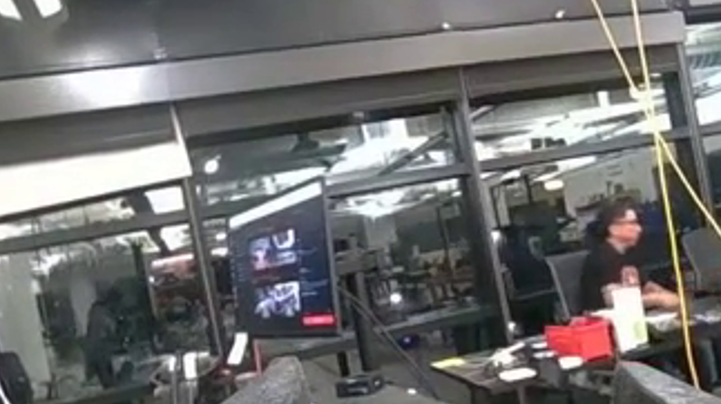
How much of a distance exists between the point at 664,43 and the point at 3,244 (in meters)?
3.612

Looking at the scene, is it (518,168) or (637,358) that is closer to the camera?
(637,358)

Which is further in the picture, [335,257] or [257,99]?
[257,99]

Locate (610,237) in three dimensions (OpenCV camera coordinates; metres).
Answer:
(1.246, 0.178, 3.531)

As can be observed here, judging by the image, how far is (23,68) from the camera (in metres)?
3.339

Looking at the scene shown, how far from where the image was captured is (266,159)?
3.632 m

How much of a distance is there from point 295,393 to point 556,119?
3.993 metres

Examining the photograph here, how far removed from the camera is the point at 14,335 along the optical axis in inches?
134.74

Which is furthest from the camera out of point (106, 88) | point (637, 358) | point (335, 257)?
point (106, 88)

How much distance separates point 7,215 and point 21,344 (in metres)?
0.606

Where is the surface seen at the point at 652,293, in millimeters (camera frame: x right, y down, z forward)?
(1325, 413, 3178)

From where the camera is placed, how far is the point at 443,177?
3771 mm

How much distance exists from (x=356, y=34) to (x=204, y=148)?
0.930 meters

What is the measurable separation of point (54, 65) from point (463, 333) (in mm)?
2294

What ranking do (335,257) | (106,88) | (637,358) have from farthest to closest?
(106,88)
(637,358)
(335,257)

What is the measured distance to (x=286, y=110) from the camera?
3.599 m

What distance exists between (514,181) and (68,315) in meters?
2.320

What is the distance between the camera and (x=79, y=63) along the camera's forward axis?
3391 mm

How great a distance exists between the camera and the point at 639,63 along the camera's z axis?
3.996 m

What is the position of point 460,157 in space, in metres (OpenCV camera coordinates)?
(0.531, -0.229, 3.800)

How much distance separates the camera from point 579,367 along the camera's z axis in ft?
7.983

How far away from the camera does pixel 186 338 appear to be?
3.555 meters
